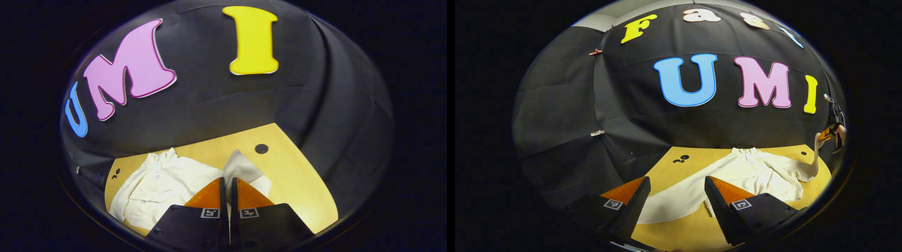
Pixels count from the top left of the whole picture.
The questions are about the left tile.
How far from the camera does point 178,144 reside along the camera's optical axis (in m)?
0.52

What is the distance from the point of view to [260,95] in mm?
398

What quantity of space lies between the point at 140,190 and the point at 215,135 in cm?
47.2

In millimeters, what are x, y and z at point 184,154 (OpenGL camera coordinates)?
(-182, -132, -487)

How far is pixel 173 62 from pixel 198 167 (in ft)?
1.33

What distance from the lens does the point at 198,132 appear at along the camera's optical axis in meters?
0.48

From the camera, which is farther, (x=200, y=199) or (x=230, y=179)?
(x=230, y=179)

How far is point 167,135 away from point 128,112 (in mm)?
204

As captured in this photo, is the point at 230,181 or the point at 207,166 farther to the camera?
the point at 207,166

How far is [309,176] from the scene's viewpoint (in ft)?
0.88

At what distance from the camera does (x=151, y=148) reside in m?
0.49

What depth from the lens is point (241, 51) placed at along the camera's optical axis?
256 mm

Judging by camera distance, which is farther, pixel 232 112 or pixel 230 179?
pixel 232 112

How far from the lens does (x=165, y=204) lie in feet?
0.85

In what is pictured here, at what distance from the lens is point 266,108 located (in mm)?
460

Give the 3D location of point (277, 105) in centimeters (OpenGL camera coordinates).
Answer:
(24.4, 12.3, -45.6)

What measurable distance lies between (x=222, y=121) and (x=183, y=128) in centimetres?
16.1
